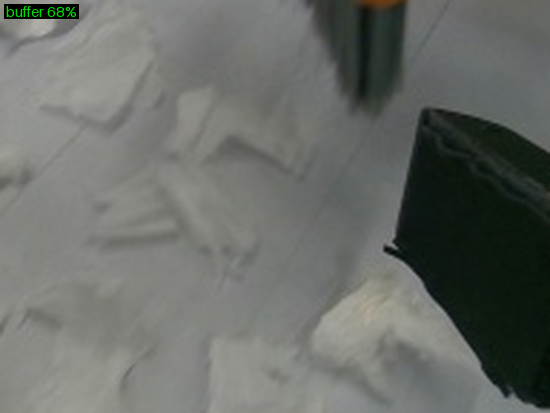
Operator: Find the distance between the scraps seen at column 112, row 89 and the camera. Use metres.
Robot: 0.242
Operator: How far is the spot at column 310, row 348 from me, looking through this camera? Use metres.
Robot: 0.207
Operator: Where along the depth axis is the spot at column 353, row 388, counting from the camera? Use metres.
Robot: 0.204
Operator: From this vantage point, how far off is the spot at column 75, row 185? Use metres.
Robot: 0.217
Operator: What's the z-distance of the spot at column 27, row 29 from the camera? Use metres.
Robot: 0.247
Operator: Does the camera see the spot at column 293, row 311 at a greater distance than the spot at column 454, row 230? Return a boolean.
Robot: true
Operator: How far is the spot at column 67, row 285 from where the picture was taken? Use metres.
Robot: 0.195
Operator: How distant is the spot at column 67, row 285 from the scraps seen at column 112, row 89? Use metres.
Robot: 0.086
